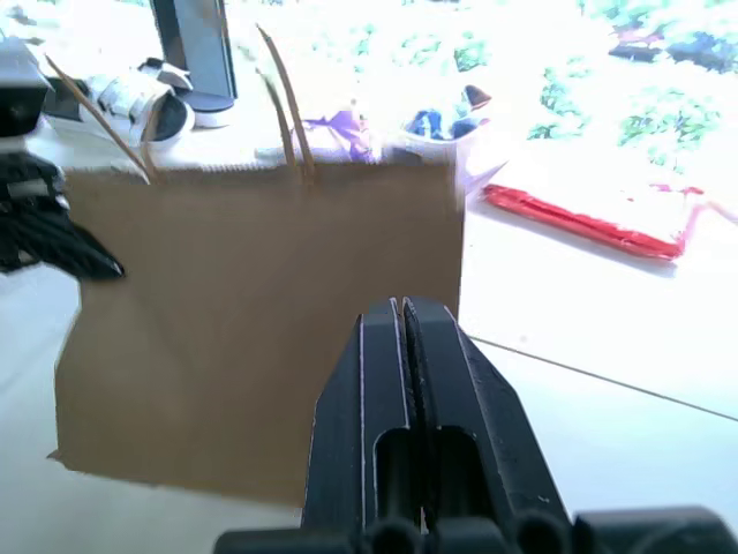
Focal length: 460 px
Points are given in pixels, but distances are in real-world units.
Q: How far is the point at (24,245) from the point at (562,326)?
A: approx. 385 millimeters
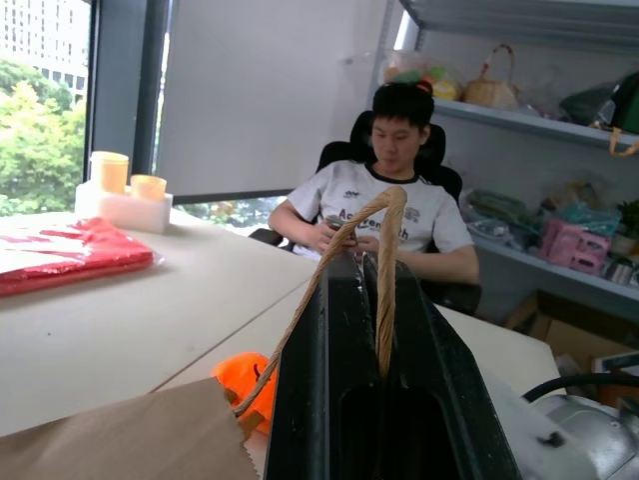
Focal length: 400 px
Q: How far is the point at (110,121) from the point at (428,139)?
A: approx. 874 millimeters
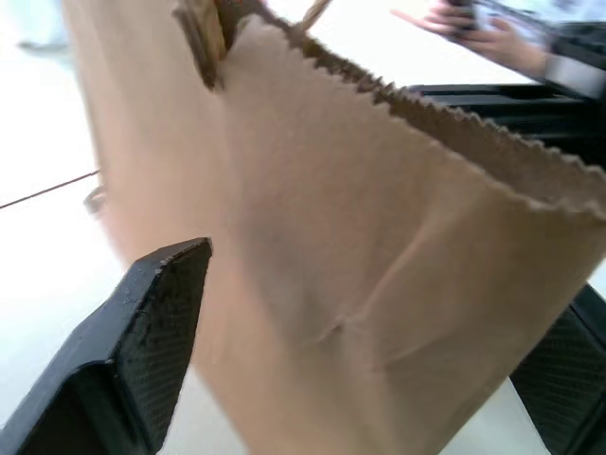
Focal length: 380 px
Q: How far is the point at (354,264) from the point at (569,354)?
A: approx. 40 millimeters
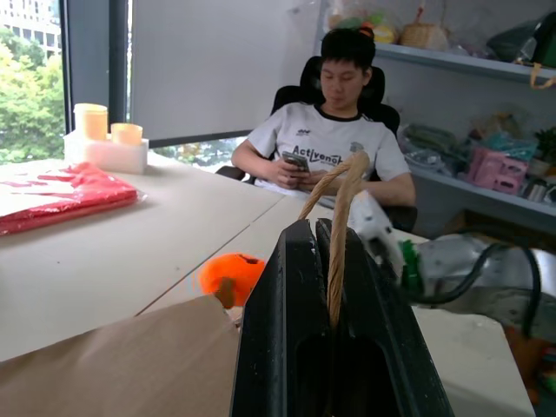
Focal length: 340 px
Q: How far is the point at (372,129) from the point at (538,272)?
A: approx. 823 millimeters
